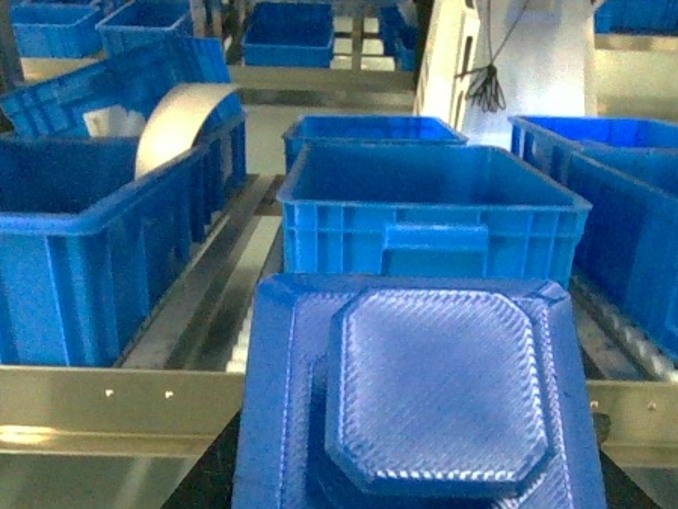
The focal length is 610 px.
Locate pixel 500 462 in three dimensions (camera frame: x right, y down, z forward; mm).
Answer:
(16, 21, 59)

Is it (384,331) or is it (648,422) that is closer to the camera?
(384,331)

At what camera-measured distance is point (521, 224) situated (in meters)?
0.613

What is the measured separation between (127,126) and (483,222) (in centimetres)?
67.1

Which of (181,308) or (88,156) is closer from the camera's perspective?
(181,308)

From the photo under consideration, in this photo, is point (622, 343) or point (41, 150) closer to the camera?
point (622, 343)

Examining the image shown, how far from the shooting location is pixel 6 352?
0.575 metres

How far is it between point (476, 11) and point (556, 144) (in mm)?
766

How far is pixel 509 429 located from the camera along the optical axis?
61 mm

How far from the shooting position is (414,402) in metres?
0.062

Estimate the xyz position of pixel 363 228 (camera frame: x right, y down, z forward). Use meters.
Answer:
(0.024, -0.025, 0.617)

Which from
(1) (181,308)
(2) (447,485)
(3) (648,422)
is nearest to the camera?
(2) (447,485)

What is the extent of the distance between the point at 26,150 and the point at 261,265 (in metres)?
0.410

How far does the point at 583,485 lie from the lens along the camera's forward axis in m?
0.064

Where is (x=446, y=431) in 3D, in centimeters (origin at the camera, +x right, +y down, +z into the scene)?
(1.1, 1.8, 6.0)

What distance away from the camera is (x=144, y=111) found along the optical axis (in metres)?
1.024

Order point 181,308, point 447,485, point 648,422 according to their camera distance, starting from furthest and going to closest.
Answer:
point 181,308, point 648,422, point 447,485

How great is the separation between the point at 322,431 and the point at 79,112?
1073 mm

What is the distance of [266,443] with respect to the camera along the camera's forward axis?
66mm

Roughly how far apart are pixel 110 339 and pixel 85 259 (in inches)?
3.91

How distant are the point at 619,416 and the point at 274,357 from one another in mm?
604

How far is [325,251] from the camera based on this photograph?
0.629 meters

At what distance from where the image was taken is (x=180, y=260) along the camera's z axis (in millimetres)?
864
